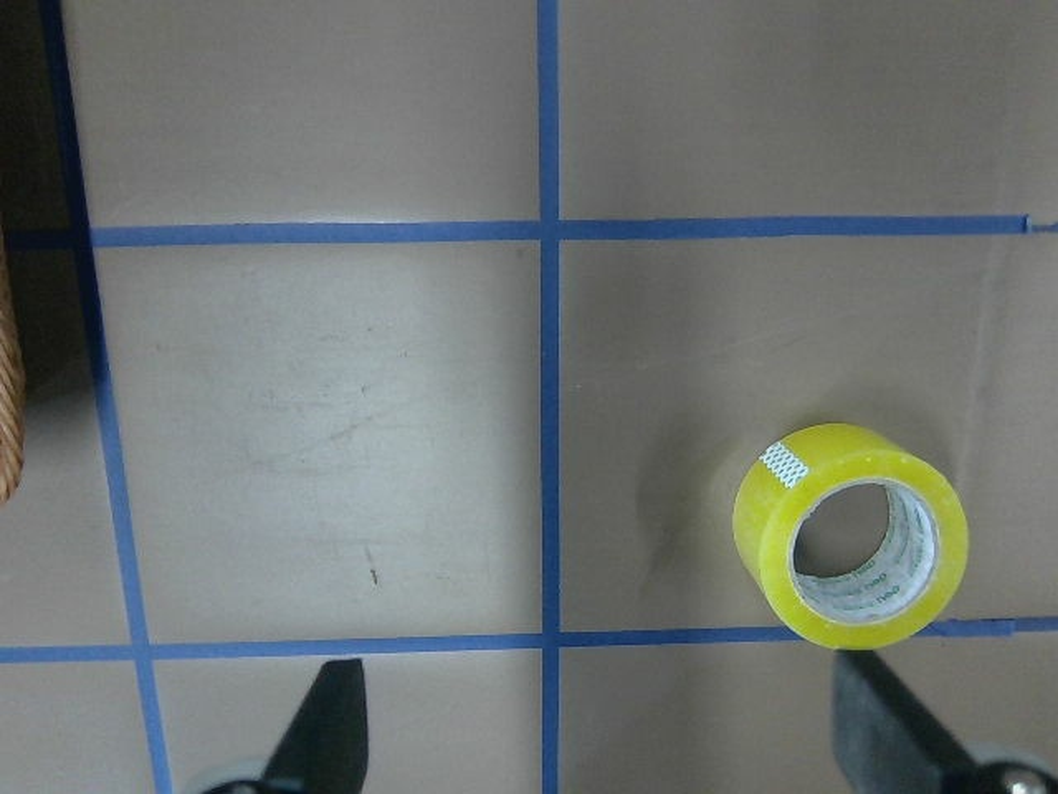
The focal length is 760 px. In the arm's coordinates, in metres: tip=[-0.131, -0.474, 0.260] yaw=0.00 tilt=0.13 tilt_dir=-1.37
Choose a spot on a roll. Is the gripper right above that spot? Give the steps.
Roll: at (852, 554)
Where the gripper would land: (542, 391)
Offset right in the picture ≈ 0.181 m
Offset up in the picture ≈ -0.103 m
Picture right, in the arm's axes = (cos(yaw), sin(yaw)) = (cos(0.00), sin(0.00)) = (1.000, 0.000)
Picture up, in the arm's axes = (-sin(yaw), cos(yaw)) = (0.000, 1.000)
Move = offset right · picture right + offset up · picture up = 0.181 · (1.000, 0.000) + (-0.103) · (0.000, 1.000) = (0.181, -0.103) m
New position = tip + move = (-0.131, -0.474) + (0.181, -0.103) = (0.050, -0.577) m
Distance to move = √(0.181² + (-0.103)²) = 0.208 m
Lined up (within 0.02 m)? 0.208 ≥ 0.02, so no
